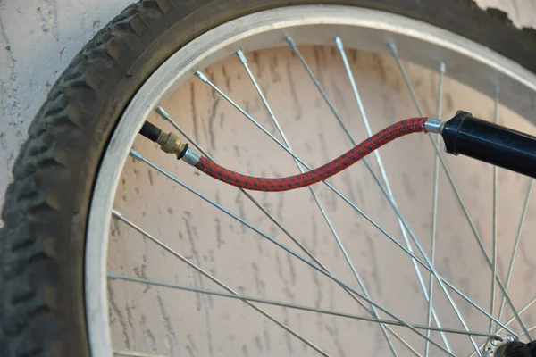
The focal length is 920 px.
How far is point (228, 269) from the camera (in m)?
0.700
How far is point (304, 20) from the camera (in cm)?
64.8
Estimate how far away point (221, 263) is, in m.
0.698
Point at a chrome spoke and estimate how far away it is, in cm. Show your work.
Pixel: (289, 304)
Edge pixels: (107, 275), (496, 336)
Size in the image = sqrt((496 - 107)^2 + (336 - 275)^2) = 394 px
True size: about 23.6 cm
Distance = focal length * true size / size in the image = 920 * 23.6 / 394 = 55.1 cm
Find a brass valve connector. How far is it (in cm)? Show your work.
Pixel: (171, 145)
Edge pixels: (158, 136), (185, 152)
Size in the image = sqrt((185 - 158)^2 + (152 - 136)^2) = 31 px
True size: about 1.9 cm
Distance = focal length * true size / size in the image = 920 * 1.9 / 31 = 56.4 cm
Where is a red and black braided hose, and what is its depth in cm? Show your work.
Pixel: (316, 172)
Edge pixels: (207, 174), (423, 129)
Size in the image = sqrt((423 - 207)^2 + (174 - 129)^2) = 221 px
True size: about 13.9 cm
Distance = focal length * true size / size in the image = 920 * 13.9 / 221 = 57.9 cm
